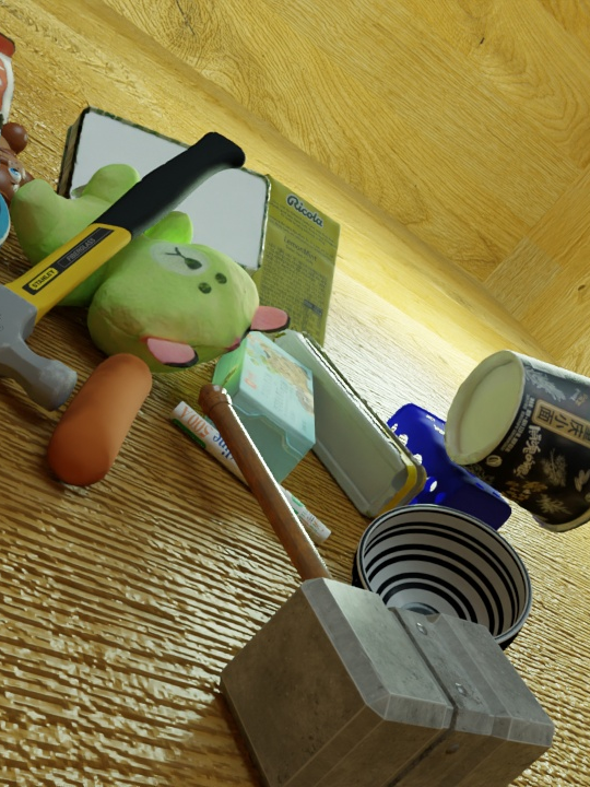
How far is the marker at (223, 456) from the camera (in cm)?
73.7
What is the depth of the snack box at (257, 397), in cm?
82.9
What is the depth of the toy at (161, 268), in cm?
77.0
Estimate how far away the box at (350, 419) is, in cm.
90.4
